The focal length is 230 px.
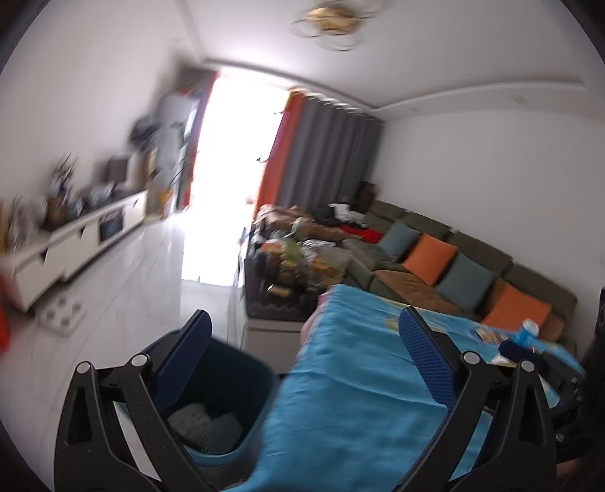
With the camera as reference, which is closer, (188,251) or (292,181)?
(188,251)

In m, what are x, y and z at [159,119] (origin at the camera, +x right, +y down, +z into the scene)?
(-2.065, -1.775, 2.444)

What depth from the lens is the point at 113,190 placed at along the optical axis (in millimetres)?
1883

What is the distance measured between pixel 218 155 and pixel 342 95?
7.426 feet

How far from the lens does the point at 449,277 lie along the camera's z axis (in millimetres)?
1600

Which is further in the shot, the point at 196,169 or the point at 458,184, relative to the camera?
the point at 196,169

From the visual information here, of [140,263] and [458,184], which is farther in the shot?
[458,184]

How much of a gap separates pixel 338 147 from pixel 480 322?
11.226ft

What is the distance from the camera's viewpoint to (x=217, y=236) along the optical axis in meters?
2.764

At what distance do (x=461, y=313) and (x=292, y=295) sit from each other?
118.1cm

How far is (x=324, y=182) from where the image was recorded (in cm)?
386.8

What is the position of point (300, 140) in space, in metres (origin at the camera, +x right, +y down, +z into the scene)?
(-0.077, -1.710, 3.541)

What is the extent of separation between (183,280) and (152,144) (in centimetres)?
201.5

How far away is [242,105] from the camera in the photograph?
3.244 meters

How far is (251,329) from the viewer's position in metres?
0.834

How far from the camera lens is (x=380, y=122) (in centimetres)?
372.7

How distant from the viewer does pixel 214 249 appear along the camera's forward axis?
7.877 feet

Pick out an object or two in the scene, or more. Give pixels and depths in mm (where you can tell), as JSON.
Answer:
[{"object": "blue cloth", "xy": [359, 386], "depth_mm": 247}, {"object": "dark teal bin", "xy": [231, 382], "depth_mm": 299}, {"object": "blue can", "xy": [529, 329]}, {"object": "wrapper", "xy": [487, 334], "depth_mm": 421}]
